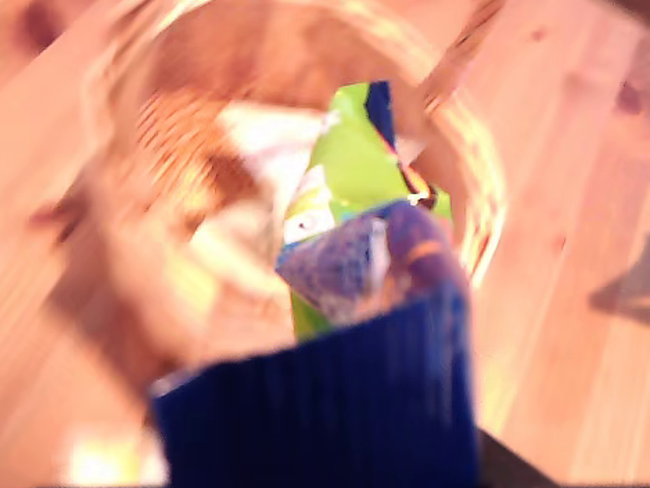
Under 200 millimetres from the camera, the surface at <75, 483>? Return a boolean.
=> False
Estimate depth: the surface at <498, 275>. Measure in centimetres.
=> 41.3
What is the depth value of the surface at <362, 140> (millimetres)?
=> 147
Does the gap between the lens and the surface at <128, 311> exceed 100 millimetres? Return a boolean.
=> True
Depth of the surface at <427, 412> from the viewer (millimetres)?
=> 63
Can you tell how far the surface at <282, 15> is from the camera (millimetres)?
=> 320
